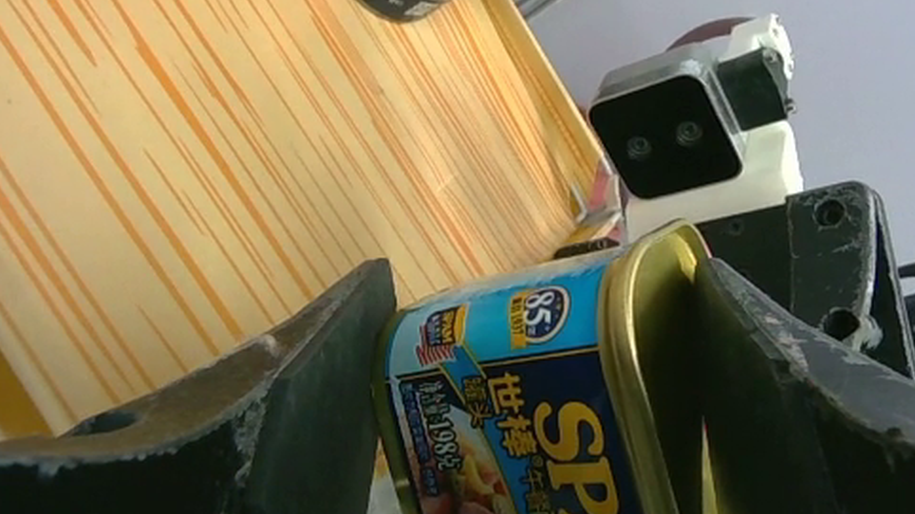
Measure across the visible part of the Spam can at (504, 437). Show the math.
Actual size ≈ 5.2 cm
Opposite edges: (383, 441), (700, 431)
Apparent size = √((700 - 383)² + (441 - 431)²) = 317 px
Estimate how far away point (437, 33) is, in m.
0.369
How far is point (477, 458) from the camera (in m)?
0.114
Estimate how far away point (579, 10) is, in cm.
104.4
